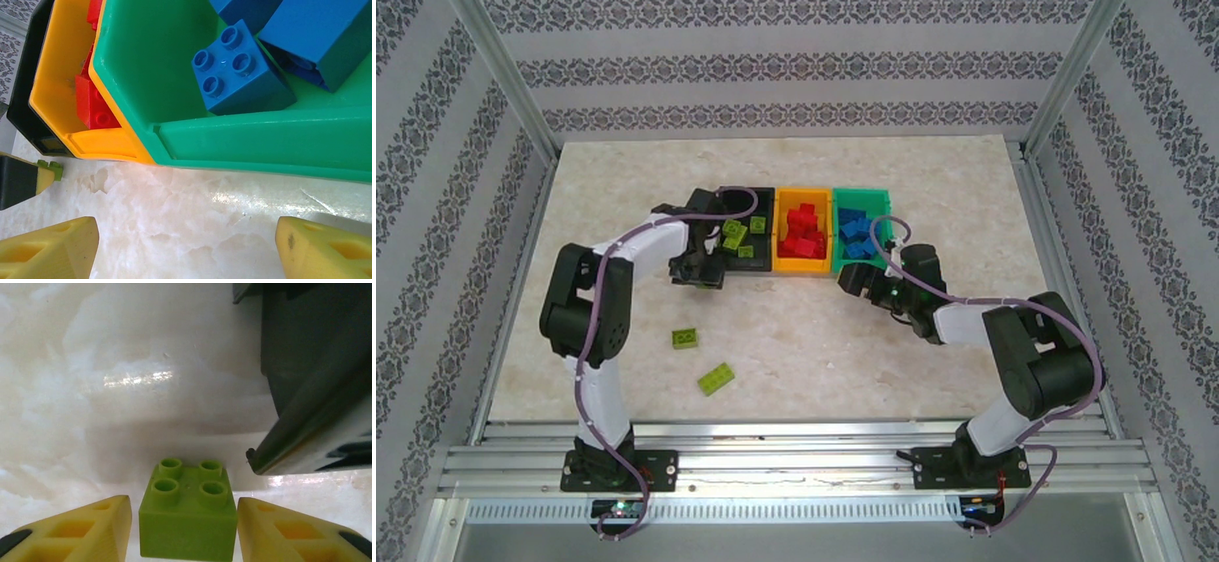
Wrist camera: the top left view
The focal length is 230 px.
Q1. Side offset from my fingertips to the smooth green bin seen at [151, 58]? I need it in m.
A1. Left 0.018 m.

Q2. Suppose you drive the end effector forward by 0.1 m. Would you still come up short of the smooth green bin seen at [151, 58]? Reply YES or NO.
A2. NO.

